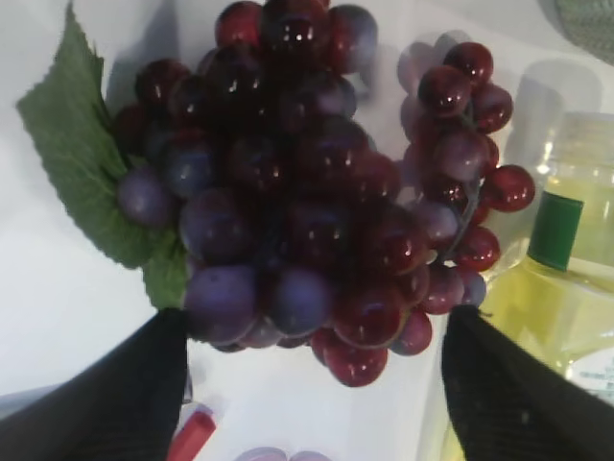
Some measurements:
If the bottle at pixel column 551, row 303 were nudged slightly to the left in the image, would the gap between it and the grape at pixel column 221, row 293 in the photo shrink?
yes
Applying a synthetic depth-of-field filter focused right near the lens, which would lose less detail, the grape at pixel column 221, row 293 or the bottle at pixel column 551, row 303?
the grape
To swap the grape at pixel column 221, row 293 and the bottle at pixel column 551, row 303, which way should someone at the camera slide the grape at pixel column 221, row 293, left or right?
right
